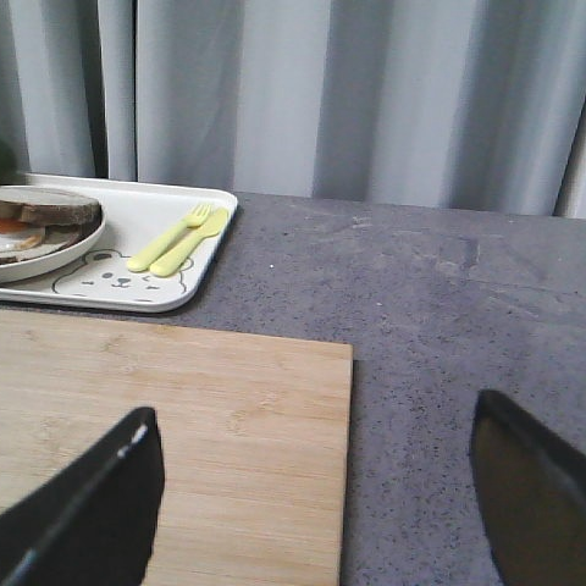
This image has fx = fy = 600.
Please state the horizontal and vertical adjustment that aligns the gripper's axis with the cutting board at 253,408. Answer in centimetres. left by 4.1 centimetres / down by 14.1 centimetres
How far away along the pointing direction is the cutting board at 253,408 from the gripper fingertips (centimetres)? around 23.2 centimetres
